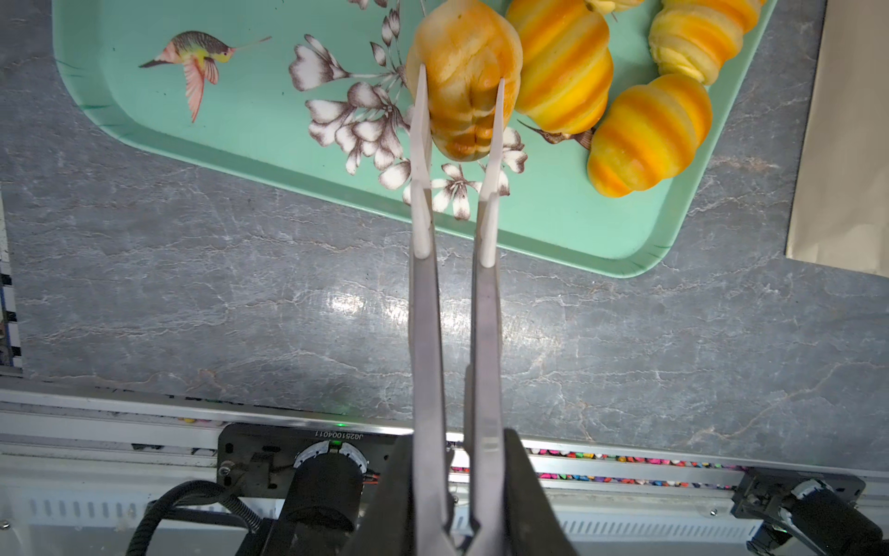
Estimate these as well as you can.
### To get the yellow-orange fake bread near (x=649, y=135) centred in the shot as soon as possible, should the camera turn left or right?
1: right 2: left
1

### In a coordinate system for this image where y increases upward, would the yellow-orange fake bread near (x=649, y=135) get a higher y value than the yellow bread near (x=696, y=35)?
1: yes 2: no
2

